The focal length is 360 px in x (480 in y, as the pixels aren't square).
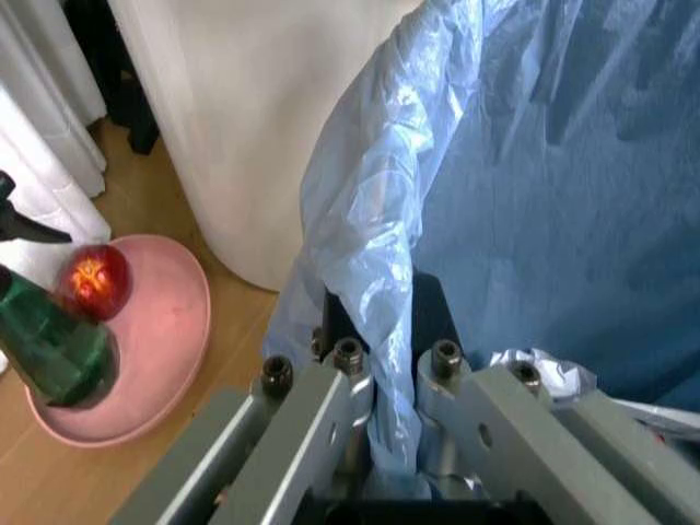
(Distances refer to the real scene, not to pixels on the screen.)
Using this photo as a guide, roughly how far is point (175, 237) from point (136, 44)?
0.255 metres

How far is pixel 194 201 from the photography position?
0.434 meters

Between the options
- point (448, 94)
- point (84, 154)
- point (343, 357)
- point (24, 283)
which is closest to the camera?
point (343, 357)

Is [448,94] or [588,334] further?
[588,334]

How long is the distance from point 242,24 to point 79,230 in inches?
13.11

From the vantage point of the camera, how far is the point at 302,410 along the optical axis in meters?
0.076

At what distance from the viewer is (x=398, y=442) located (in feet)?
0.303

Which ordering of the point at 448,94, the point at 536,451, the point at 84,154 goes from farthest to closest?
the point at 84,154 > the point at 448,94 > the point at 536,451

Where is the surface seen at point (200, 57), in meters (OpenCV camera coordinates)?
(-0.111, -0.118, 0.266)

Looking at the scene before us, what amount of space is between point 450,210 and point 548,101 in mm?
65

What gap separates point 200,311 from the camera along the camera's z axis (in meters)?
0.457

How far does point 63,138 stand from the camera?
0.454m

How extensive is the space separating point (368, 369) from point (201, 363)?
40.3 cm

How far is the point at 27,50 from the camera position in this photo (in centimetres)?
40.6

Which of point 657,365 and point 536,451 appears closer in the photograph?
point 536,451

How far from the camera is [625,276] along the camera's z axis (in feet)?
0.686

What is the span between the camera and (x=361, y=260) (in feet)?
0.317

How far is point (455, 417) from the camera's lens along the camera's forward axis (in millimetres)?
88

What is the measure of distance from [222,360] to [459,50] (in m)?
0.409

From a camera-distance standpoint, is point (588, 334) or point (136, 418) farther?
point (136, 418)

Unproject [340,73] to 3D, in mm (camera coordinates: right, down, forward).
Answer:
(-5, -110, 269)

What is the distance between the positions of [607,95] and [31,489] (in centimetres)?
57.5

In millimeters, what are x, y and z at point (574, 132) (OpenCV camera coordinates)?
(122, -53, 185)
